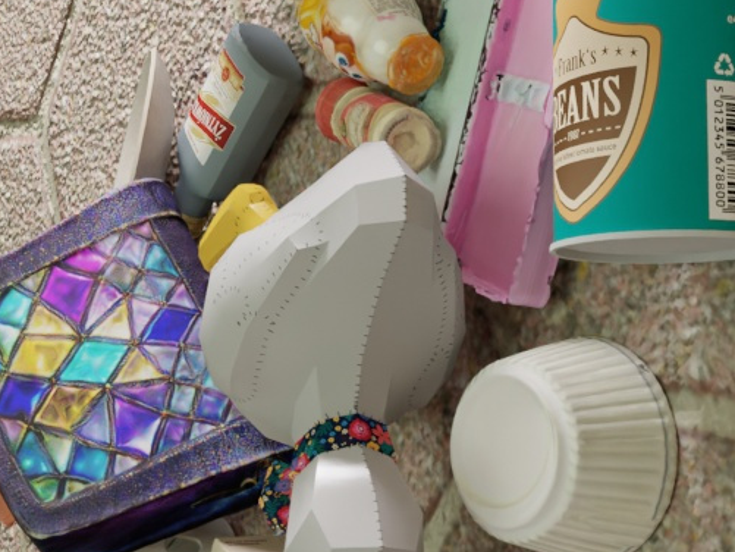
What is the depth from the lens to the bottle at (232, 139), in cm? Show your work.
Opposite edges: (280, 36), (182, 214)
Physical size across the view ≈ 14.4 cm
Size in pixels = √((280 − 182)² + (214 − 36)²) = 203 px
Focal length ≈ 1350 px
Depth = focal length × physical size ÷ size in pixels = 1350 × 14.4 ÷ 203 = 95.8 cm
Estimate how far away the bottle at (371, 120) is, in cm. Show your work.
Opposite edges: (317, 98), (439, 153)
Physical size across the view ≈ 8.0 cm
Size in pixels = √((439 − 317)² + (153 − 98)²) = 134 px
Depth = focal length × physical size ÷ size in pixels = 1350 × 8.0 ÷ 134 = 80.6 cm
